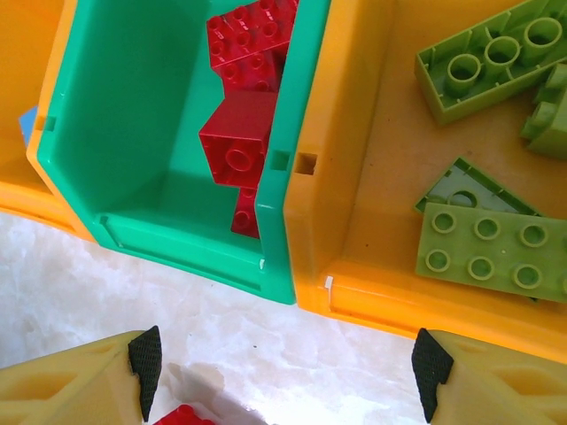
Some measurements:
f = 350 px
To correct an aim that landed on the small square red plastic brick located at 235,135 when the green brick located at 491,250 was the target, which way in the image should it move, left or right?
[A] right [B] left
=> A
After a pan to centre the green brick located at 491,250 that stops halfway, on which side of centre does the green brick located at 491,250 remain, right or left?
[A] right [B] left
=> A
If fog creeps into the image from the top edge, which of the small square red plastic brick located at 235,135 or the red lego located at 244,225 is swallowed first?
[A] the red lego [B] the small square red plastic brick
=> B
